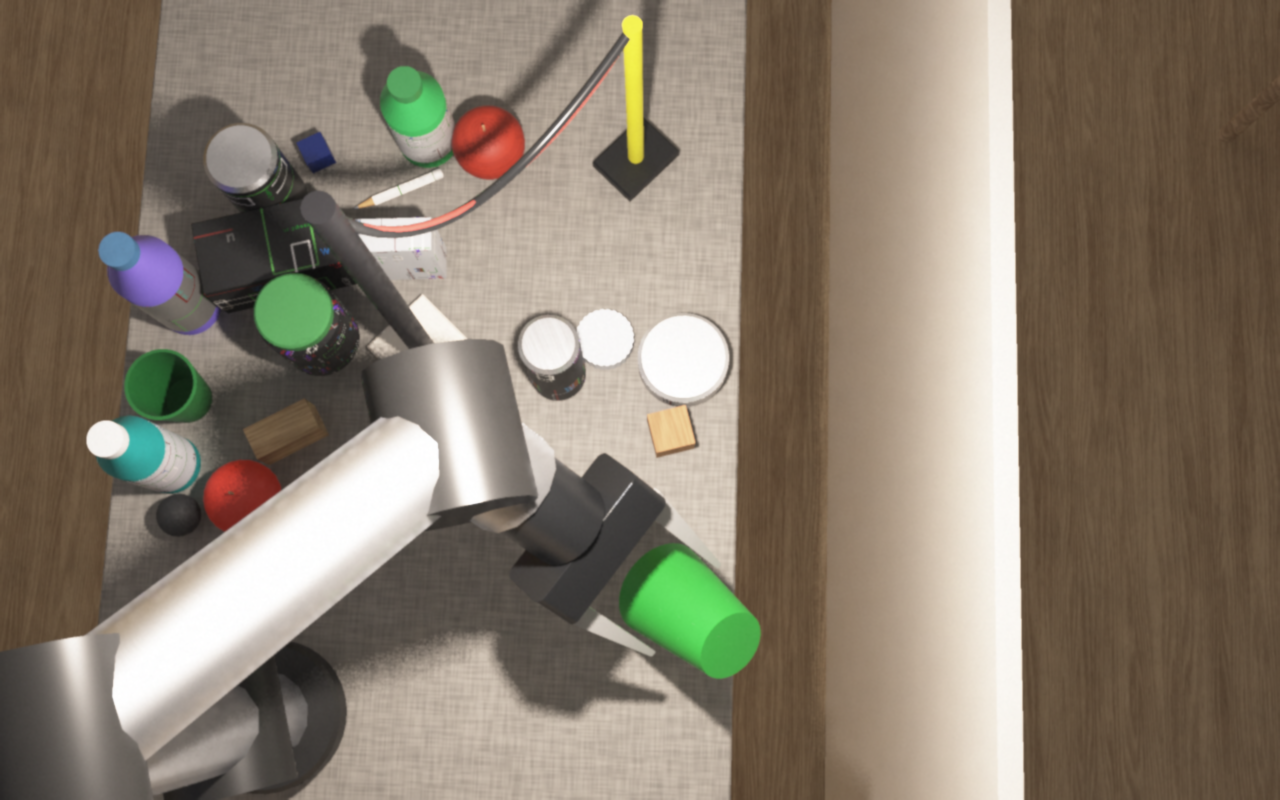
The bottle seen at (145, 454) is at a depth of four feet.
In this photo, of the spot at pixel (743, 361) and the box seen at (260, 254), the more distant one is the spot at pixel (743, 361).
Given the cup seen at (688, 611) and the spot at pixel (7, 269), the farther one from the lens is the spot at pixel (7, 269).
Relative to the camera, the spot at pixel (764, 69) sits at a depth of eight feet.
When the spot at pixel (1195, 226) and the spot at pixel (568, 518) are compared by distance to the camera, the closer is the spot at pixel (568, 518).
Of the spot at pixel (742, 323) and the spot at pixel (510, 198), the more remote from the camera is the spot at pixel (742, 323).
